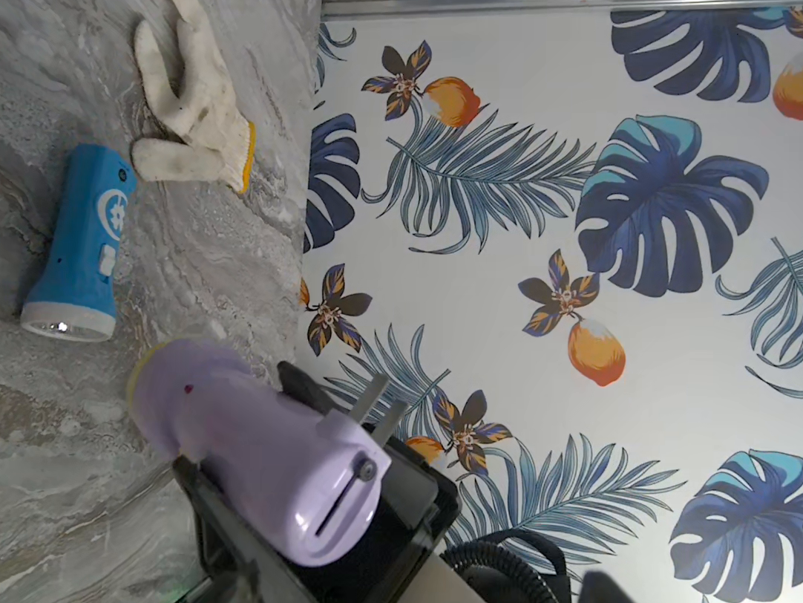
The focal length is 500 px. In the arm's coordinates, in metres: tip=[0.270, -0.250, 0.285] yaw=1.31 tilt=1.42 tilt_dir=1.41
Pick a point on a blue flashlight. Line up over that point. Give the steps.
Blue flashlight: at (69, 308)
Spot straight below the gripper: left of the picture
Offset right in the picture ≈ 0.169 m
Offset up in the picture ≈ -0.017 m
Picture right, in the arm's axes = (cos(yaw), sin(yaw)) = (cos(1.31), sin(1.31)) = (0.258, 0.966)
Picture up, in the arm's axes = (-sin(yaw), cos(yaw)) = (-0.966, 0.258)
Move = offset right * picture right + offset up * picture up = 0.169 * (0.258, 0.966) + (-0.017) * (-0.966, 0.258) = (0.060, 0.159) m
Target = tip + move = (0.270, -0.250) + (0.060, 0.159) = (0.330, -0.091) m
Distance to move = sqrt(0.060^2 + 0.159^2) = 0.170 m
Lined up to begin with (within 0.02 m)? 0.170 >= 0.02, so no
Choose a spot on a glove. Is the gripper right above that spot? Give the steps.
Glove: at (202, 116)
Spot straight below the gripper: left of the picture
Offset right in the picture ≈ 0.349 m
Offset up in the picture ≈ 0.081 m
Picture right, in the arm's axes = (cos(yaw), sin(yaw)) = (cos(1.31), sin(1.31)) = (0.258, 0.966)
Picture up, in the arm's axes = (-sin(yaw), cos(yaw)) = (-0.966, 0.258)
Move = offset right * picture right + offset up * picture up = 0.349 * (0.258, 0.966) + 0.081 * (-0.966, 0.258) = (0.012, 0.358) m
Target = tip + move = (0.270, -0.250) + (0.012, 0.358) = (0.282, 0.108) m
Distance to move = sqrt(0.012^2 + 0.358^2) = 0.358 m
Lined up (within 0.02 m)? 0.358 >= 0.02, so no
